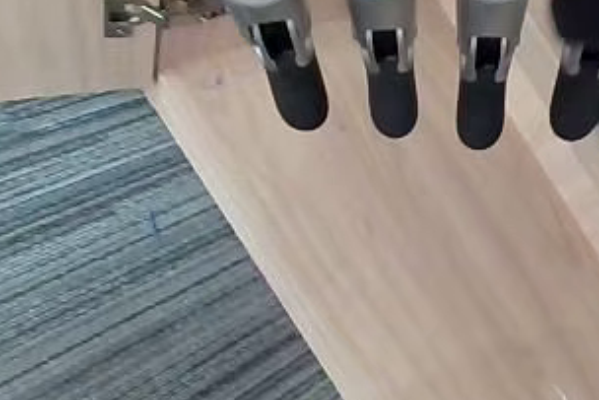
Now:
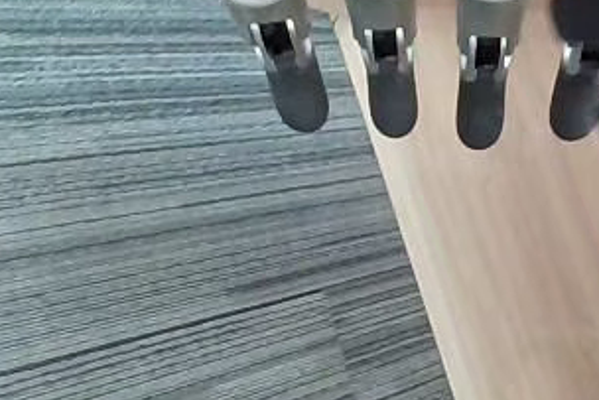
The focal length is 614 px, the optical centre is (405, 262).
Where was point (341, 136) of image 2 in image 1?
[184, 226]
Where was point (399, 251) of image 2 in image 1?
[292, 339]
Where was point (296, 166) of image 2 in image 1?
[138, 283]
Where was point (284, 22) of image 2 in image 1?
on the gripper
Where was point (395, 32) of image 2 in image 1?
on the gripper
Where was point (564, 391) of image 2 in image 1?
out of view
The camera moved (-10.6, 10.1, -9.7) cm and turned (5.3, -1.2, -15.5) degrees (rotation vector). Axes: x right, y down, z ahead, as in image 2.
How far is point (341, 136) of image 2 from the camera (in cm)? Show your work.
In image 1: (184, 226)
Lens distortion: small
Without the rotation = (184, 226) rotated by (-5.3, 1.2, 15.5) degrees = (209, 227)
Disparity in x = 209 - 341 = -132 px
Pixels from centre = 209 - 405 = -196 px
Depth = (focal length * move right - pixels from centre * move ahead) / disparity = (614 * (-10.6) - (-196) * (-9.7)) / (-132) = (-6508.4 - 1901.2) / (-132) = -8409.6 / (-132) = 63.7 cm
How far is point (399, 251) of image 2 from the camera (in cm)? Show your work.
In image 1: (292, 339)
Lens distortion: small
Without the rotation = (292, 339) rotated by (-5.3, 1.2, 15.5) degrees = (279, 365)
Disparity in x = 279 - 399 = -120 px
Pixels from centre = 279 - 405 = -126 px
Depth = (focal length * move right - pixels from centre * move ahead) / disparity = (614 * (-10.6) - (-126) * (-9.7)) / (-120) = (-6508.4 - 1222.2) / (-120) = -7730.6 / (-120) = 64.4 cm
